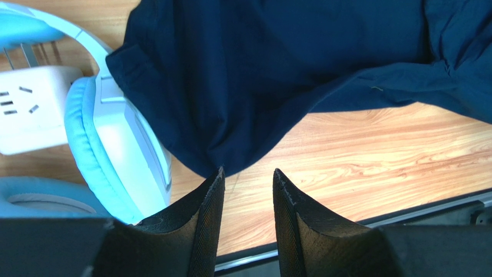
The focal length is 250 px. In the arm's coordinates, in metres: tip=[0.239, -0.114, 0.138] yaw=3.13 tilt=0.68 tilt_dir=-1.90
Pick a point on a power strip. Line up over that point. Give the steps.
Power strip: at (34, 115)
Spot straight below the gripper: (222, 135)
Error right in the image ≈ -0.140 m
Error up in the image ≈ 0.028 m
Image right, in the arm's axes = (cos(yaw), sin(yaw)) = (cos(3.13), sin(3.13)) = (-1.000, 0.012)
Image up, in the arm's axes = (-sin(yaw), cos(yaw)) = (-0.012, -1.000)
Move = error right × image right + error up × image up = -0.140 × (-1.000, 0.012) + 0.028 × (-0.012, -1.000) = (0.140, -0.030) m
Target = tip + move = (0.239, -0.114) + (0.140, -0.030) = (0.379, -0.144) m
Distance to move = √(0.140² + (-0.030)²) = 0.143 m
Lined up already (within 0.02 m)? 0.143 ≥ 0.02, so no
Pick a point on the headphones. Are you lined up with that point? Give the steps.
Headphones: at (115, 144)
Spot straight below the gripper: (222, 135)
Error right in the image ≈ -0.080 m
Error up in the image ≈ 0.012 m, ignoring height (the point only appears below the landing spot because of the viewpoint)
Image right, in the arm's axes = (cos(yaw), sin(yaw)) = (cos(3.13), sin(3.13)) = (-1.000, 0.012)
Image up, in the arm's axes = (-sin(yaw), cos(yaw)) = (-0.012, -1.000)
Move = error right × image right + error up × image up = -0.080 × (-1.000, 0.012) + 0.012 × (-0.012, -1.000) = (0.080, -0.013) m
Target = tip + move = (0.239, -0.114) + (0.080, -0.013) = (0.319, -0.127) m
Distance to move = √(0.080² + (-0.013)²) = 0.081 m
Lined up (within 0.02 m)? 0.081 ≥ 0.02, so no
